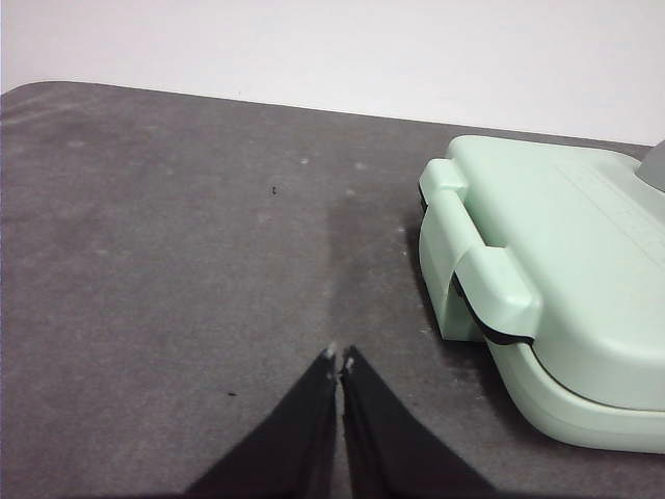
[request] Out of the closed griddle cover at (566,261) and point (245,217), which is closer in?
[reply] The closed griddle cover at (566,261), by the look of it.
[request] Please verify whether the lens is less than 2m from point (424,126).
[reply] Yes
[request] please estimate depth for point (53,281)
I need it in metres.
[reply] 0.307m.
[request] Range to point (46,160) in metres?
[reply] Around 0.447m.
[request] depth of point (480,344)
I need it in metres.
[reply] The camera is 0.307m from point (480,344).
[request] What's the camera's distance to point (165,123) in metres?
[reply] Approximately 0.567m.
[request] Between point (46,160) and the closed griddle cover at (566,261), what's the distance in metres?
[reply] The distance is about 0.452m.
[request] Report the depth value at point (578,389). I need it in metres.
[reply] Looks like 0.203m.
